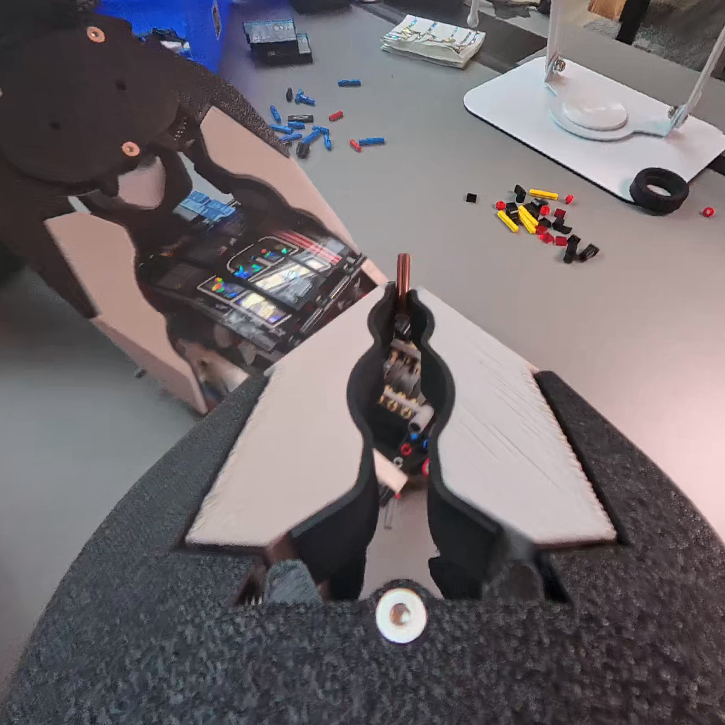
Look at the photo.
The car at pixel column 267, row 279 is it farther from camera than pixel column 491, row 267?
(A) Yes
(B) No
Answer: B
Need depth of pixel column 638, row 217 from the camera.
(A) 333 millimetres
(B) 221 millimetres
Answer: A
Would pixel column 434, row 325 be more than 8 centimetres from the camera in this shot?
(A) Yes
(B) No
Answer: A
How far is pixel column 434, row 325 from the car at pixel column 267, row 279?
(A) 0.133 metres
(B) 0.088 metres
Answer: A
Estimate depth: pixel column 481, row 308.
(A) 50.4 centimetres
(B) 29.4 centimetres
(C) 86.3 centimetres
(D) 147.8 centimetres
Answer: B
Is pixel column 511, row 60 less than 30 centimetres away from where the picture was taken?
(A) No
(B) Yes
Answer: A
